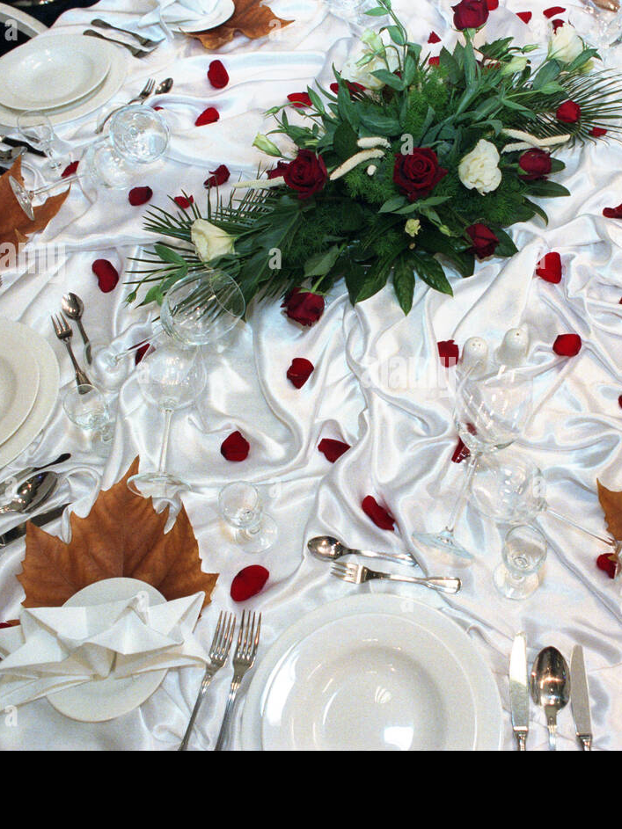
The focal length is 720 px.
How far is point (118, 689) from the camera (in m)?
1.06
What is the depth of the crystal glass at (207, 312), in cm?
140.2
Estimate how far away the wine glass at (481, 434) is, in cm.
120.6
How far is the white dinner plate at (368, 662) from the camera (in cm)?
105.4
